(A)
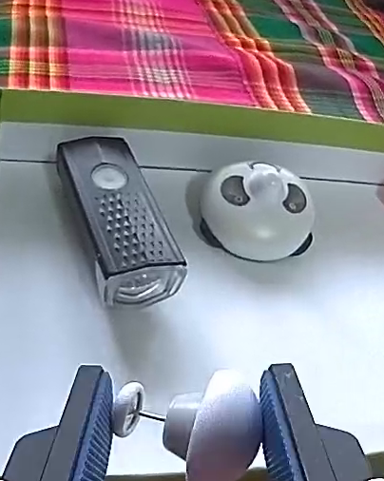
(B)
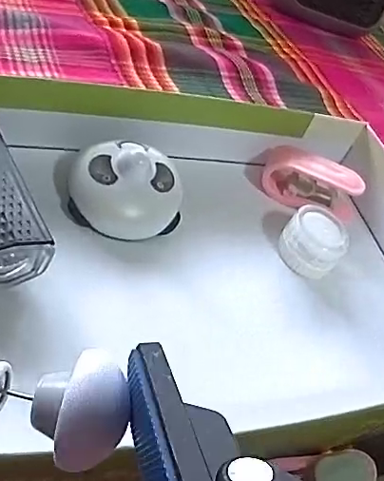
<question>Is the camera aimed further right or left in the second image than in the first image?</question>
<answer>Right</answer>
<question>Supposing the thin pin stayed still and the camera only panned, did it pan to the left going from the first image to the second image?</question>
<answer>No</answer>
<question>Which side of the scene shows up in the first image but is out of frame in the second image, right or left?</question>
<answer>Left</answer>
